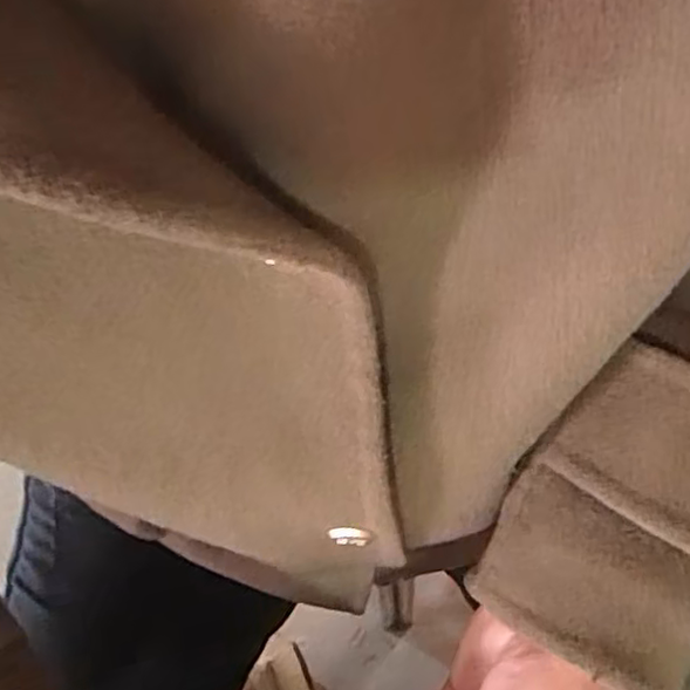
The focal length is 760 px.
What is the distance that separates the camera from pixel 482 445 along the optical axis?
228 mm

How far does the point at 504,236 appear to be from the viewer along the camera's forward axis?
0.20 meters

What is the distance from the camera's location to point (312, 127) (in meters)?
0.16

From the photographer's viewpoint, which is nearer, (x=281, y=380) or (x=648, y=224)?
(x=648, y=224)

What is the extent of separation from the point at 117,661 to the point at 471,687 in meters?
0.23

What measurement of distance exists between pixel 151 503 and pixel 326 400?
0.07 metres

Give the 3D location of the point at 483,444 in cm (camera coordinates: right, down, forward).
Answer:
(4.3, 3.2, 22.7)

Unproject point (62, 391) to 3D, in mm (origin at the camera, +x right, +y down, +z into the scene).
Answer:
(-77, 15, 215)

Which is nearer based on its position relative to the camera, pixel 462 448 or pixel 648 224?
pixel 648 224

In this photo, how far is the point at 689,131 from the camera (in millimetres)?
166

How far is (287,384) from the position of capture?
0.22m

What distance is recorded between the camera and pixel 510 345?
21.0 centimetres

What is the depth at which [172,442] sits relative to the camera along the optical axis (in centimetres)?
22.9

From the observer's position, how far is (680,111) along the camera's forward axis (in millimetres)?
165

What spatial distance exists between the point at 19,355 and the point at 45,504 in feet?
0.87

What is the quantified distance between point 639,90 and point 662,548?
13.6cm

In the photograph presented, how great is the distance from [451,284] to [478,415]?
4.0cm

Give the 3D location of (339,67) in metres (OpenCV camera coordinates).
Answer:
(0.000, -0.050, 0.151)

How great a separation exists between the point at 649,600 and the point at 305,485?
11.2cm

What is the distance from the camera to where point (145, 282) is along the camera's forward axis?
194 mm
